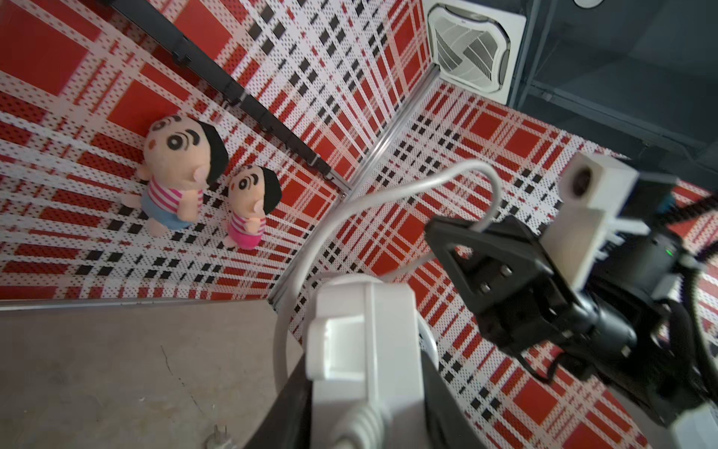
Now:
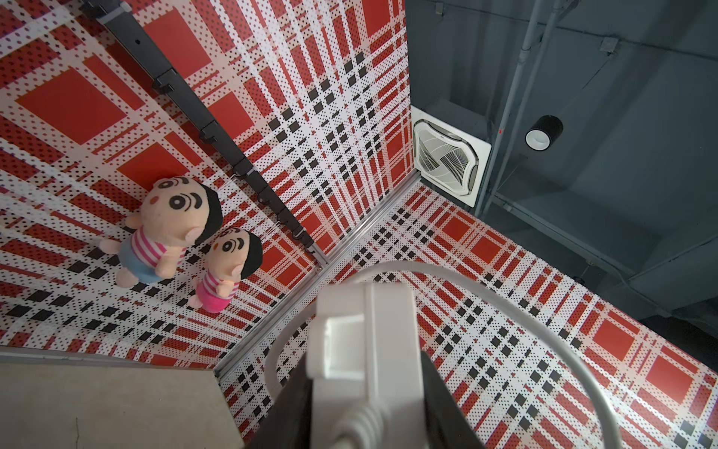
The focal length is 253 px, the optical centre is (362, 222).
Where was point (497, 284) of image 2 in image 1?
[536, 179]
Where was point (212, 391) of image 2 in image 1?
[269, 315]
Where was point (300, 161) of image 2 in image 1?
[296, 75]
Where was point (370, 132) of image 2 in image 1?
[372, 22]
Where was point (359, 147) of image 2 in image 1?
[361, 46]
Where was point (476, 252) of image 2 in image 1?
[511, 147]
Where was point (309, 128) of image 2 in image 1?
[296, 29]
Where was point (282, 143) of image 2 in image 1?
[271, 56]
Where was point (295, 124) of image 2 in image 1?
[279, 26]
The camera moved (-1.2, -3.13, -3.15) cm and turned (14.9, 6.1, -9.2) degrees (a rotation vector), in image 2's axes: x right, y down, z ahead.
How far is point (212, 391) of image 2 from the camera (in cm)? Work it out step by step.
Match in image 1: (269, 315)
Lens distortion: small, but non-square pixels can throw off triangulation
Depth ≈ 69.4 cm
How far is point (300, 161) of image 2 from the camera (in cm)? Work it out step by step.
Match in image 1: (296, 75)
Lens distortion: small, but non-square pixels can throw off triangulation
Depth ≈ 60.6 cm
